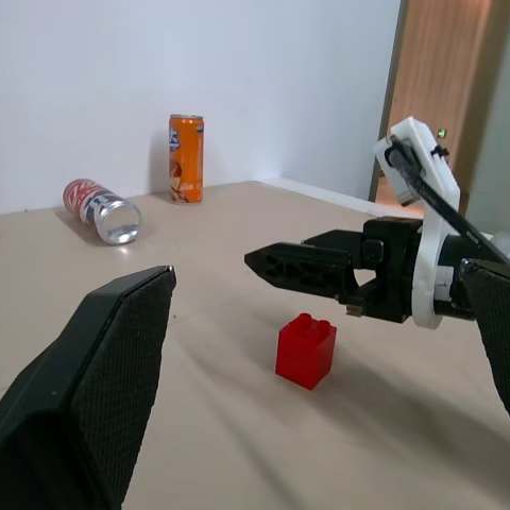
- Give me the width of the red cube, please.
1: 0.041 metres
2: 0.070 metres
3: 0.120 metres
4: 0.024 metres
- 1
